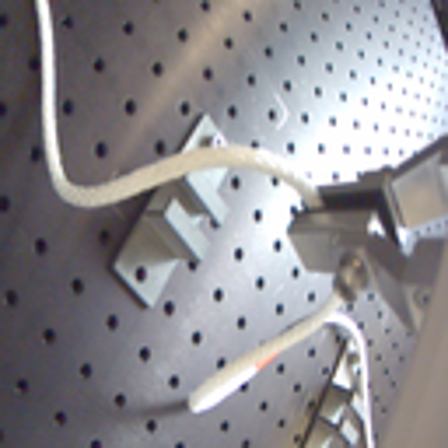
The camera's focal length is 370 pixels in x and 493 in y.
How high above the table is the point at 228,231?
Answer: ~0.0 centimetres
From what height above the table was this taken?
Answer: ~18.7 centimetres
